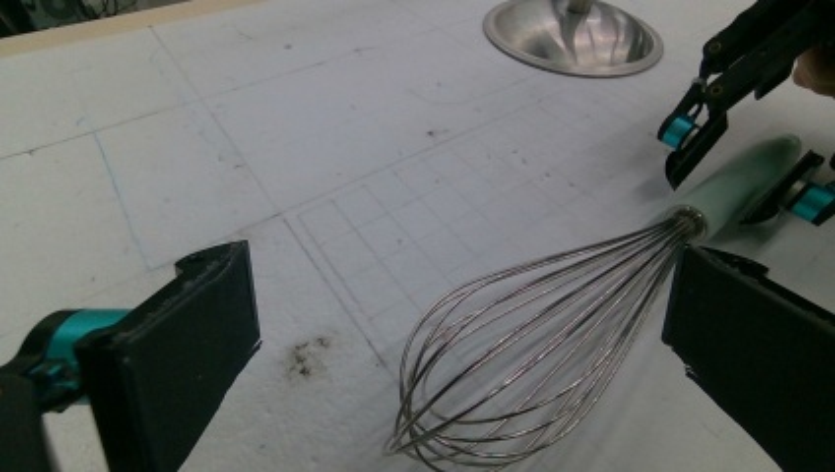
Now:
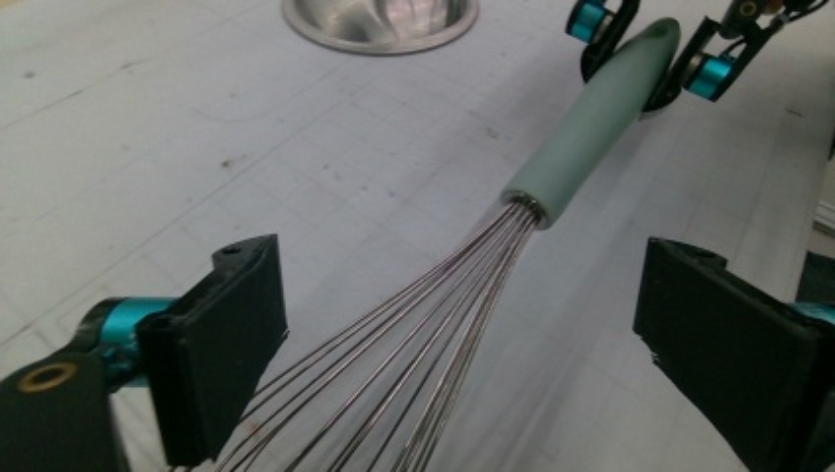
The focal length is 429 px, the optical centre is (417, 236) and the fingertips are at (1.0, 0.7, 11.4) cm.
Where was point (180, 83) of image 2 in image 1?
[397, 68]
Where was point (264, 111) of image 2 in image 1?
[464, 100]
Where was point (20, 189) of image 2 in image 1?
[277, 122]
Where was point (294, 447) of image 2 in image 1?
[473, 353]
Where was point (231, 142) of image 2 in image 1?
[436, 118]
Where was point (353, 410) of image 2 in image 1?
[527, 340]
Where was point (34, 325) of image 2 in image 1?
[282, 215]
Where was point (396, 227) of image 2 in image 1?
[575, 210]
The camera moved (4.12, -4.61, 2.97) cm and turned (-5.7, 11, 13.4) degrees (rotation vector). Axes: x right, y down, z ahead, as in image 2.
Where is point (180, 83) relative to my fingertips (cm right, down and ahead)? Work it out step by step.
Same point in image 1: (397, 68)
Lens distortion: small
Corrected for the turn = (397, 68) rotated by (5.7, -11, -13.4) degrees = (263, 30)
Shift in x = 263 − 180 = 83 px
Pixels from centre = 263 − 417 = -154 px
Depth = (focal length × move right − pixels from centre × move ahead) ÷ shift = (429 × 4.12 − (-154) × 2.97) ÷ 83 = (1767.48 − (-457.38)) ÷ 83 = 2224.86 ÷ 83 = 26.8 cm
Right of the camera ≈ -15.0 cm
Down from the camera ≈ -9.7 cm
Offset = (right, down, depth) − fingertips = (-15.0, -9.7, 26.8) − (1.0, 0.7, 11.4) = (-16.0, -10.4, 15.4) cm
Between the fingers? no
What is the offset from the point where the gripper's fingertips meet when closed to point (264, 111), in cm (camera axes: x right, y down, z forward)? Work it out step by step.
Same point in image 1: (464, 100)
Lens distortion: small
Corrected for the turn = (464, 100) rotated by (5.7, -11, -13.4) degrees = (343, 53)
Shift in x = 343 − 264 = 79 px
Pixels from centre = 343 − 417 = -74 px
Depth = (focal length × move right − pixels from centre × move ahead) ÷ shift = (429 × 4.12 − (-74) × 2.97) ÷ 79 = (1767.48 − (-219.78)) ÷ 79 = 1987.26 ÷ 79 = 25.2 cm
Right of the camera = (x − centre x) × depth ÷ focal length = (264 − 417) × 25.2 ÷ 429 = -9.0 cm
Down from the camera = (y − centre y) × depth ÷ focal length = (111 − 236) × 25.2 ÷ 429 = -7.3 cm
Offset = (right, down, depth) − fingertips = (-9.0, -7.3, 25.2) − (1.0, 0.7, 11.4) = (-10.0, -8.0, 13.8) cm
Between the fingers? no
